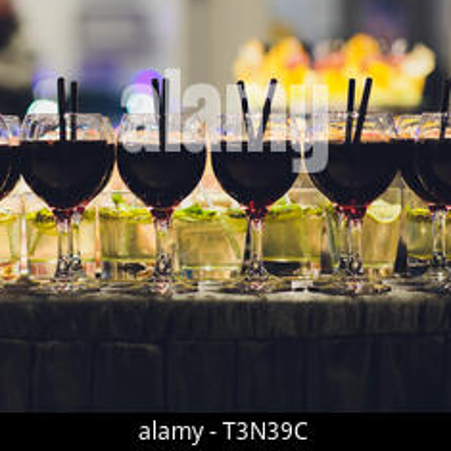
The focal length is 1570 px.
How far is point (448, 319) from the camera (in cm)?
133.2
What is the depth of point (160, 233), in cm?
137.9
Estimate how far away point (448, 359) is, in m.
1.333
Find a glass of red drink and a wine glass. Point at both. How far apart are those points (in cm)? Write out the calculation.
Glass of red drink: pixel (68, 179), depth ≈ 136.4 cm
Wine glass: pixel (354, 181), depth ≈ 136.4 cm
Offset across the image ≈ 24.8 cm
Depth offset = 136.4 - 136.4 = 0.0 cm
Distance = √(offset across the image² + depth offset²) = √(24.8² + 0.0²) = 24.8 cm
